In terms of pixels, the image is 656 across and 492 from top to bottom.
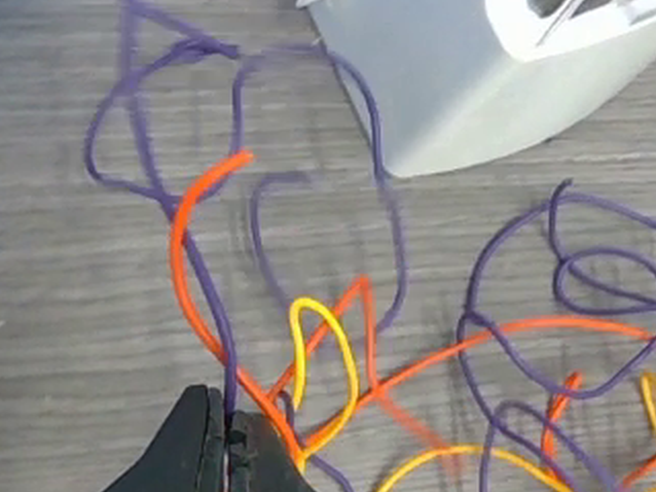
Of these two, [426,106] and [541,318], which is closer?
[426,106]

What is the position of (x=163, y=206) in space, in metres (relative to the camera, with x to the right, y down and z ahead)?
(-0.043, -0.010, 0.231)

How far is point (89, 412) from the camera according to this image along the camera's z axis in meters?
0.216

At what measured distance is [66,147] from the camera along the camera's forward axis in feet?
0.744

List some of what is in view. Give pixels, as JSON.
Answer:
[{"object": "orange strand", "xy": [179, 262]}, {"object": "purple cable", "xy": [93, 134]}]

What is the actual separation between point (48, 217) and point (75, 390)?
0.044m

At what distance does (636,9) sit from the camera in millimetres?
203

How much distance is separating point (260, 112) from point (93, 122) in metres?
0.045

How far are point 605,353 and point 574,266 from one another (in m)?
0.026

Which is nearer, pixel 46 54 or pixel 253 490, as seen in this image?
pixel 253 490

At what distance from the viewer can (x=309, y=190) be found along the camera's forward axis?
0.799 ft

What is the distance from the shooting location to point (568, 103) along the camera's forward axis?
0.786 feet

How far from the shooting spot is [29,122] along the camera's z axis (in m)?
0.225

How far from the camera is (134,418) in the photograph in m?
0.218

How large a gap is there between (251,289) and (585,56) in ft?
0.318

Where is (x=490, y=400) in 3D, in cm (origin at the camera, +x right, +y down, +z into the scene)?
(4.4, 4.3, 24.7)

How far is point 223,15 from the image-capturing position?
0.807 ft

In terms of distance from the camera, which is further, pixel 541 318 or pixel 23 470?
pixel 541 318
